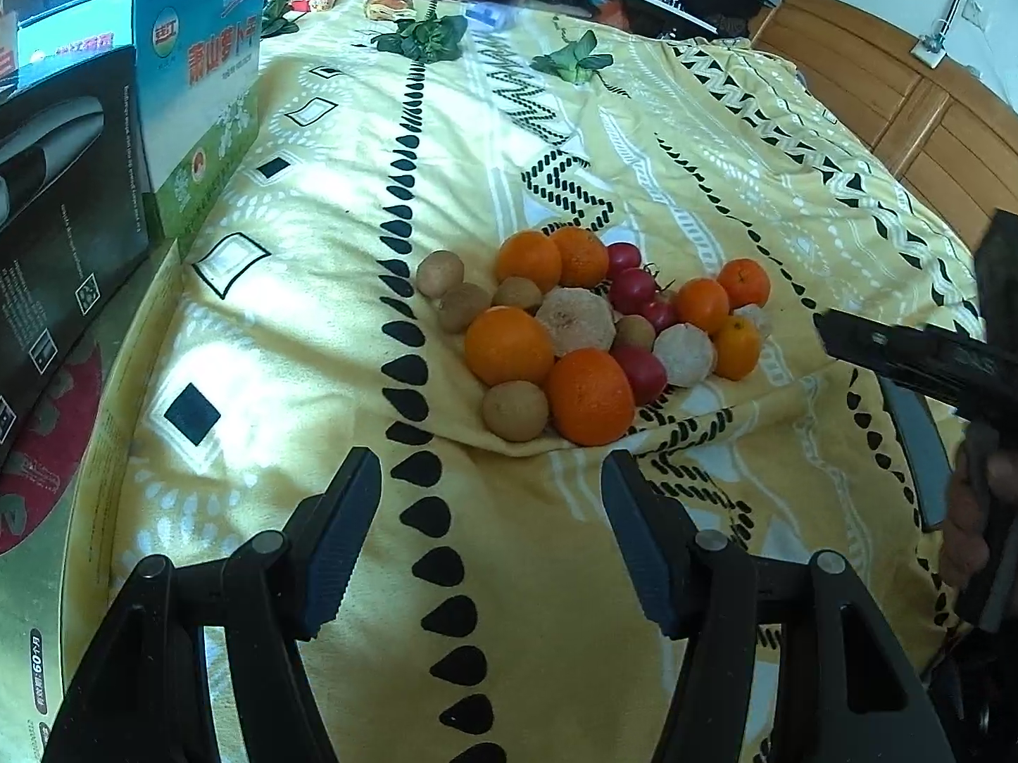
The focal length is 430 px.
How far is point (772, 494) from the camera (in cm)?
17.6
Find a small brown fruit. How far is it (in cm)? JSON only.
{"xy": [464, 301], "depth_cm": 20.1}
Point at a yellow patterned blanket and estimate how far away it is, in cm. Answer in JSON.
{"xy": [491, 654], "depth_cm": 11.4}
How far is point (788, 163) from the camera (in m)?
0.523
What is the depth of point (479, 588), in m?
0.127
